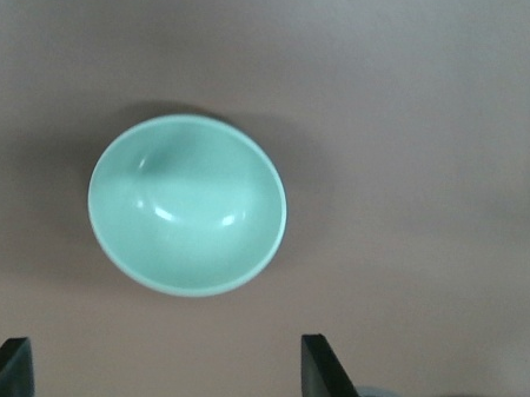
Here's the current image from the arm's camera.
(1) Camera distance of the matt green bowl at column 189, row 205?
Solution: Maybe 13.9 inches.
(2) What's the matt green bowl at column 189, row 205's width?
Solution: 5.5 inches wide.
